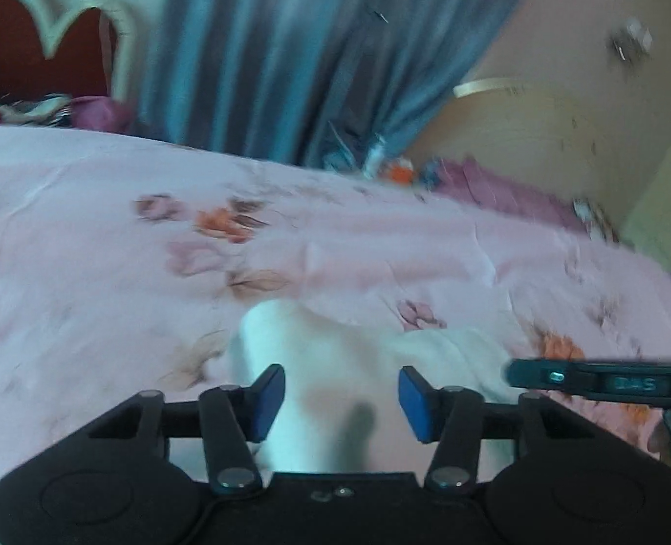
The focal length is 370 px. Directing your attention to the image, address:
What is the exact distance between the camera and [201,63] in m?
1.165

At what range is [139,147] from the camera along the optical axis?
0.410 metres

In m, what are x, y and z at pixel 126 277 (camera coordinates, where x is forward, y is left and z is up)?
(0.236, 0.154, -0.002)

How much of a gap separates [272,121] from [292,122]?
91 mm

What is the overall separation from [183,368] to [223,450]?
0.156m

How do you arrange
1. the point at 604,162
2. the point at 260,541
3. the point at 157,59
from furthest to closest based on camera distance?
1. the point at 604,162
2. the point at 157,59
3. the point at 260,541

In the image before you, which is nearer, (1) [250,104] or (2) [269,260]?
(2) [269,260]

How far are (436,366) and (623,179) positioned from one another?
9.001 ft

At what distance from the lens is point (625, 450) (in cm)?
5.3

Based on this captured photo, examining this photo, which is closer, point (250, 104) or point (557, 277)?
point (557, 277)

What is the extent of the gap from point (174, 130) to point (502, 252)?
53.07 inches

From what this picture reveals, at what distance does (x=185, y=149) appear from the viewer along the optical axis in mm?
444

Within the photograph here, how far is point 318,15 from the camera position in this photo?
113.7 centimetres

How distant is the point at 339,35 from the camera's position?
3.923ft

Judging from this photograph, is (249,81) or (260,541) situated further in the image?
(249,81)

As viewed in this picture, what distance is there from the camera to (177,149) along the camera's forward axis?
437 millimetres

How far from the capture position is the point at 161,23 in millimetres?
1026

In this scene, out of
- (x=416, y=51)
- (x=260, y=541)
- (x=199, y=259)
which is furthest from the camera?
(x=416, y=51)

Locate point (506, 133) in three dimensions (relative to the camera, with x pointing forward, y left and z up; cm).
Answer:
(162.3, -86.9, 72.1)

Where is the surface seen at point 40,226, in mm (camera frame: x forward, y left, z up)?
(231, 250, 42)

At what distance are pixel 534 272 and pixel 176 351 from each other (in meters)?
0.469

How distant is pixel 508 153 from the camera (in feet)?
5.587

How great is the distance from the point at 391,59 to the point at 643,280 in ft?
4.071
